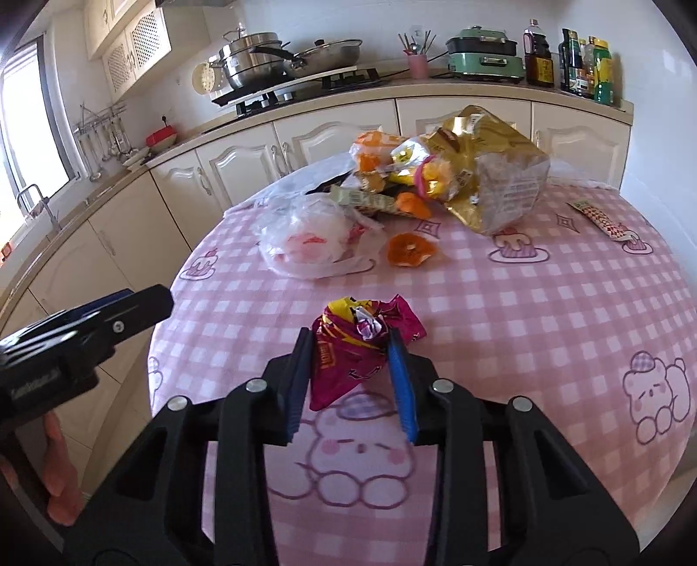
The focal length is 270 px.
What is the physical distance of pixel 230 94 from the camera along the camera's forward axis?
86.4 cm

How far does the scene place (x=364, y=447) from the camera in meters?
0.107

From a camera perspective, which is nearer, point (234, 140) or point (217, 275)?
point (217, 275)

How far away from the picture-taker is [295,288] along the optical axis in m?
0.203

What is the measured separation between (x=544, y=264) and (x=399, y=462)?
170 mm

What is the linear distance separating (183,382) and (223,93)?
165.7 cm

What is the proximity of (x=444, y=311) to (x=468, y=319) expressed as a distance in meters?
0.016

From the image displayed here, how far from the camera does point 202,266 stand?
256mm

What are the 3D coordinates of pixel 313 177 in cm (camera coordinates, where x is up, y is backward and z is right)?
(13.0, -36.9, -5.3)

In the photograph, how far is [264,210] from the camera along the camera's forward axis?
0.324 meters

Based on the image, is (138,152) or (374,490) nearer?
(374,490)

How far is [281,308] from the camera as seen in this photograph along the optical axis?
0.189 meters

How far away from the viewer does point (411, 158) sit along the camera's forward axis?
26.0cm

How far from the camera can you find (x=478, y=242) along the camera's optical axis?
20.2 centimetres

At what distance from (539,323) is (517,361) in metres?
0.032

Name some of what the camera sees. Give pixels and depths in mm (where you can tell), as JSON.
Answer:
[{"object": "crumpled clear plastic bag", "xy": [314, 240]}, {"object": "gold foil bag", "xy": [492, 174], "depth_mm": 170}, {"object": "thin patterned stick packet", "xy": [603, 218]}, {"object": "crumpled magenta-and-yellow snack wrapper", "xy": [362, 344], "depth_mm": 114}]

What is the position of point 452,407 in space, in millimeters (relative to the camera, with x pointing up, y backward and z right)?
(-39, -65, 29)
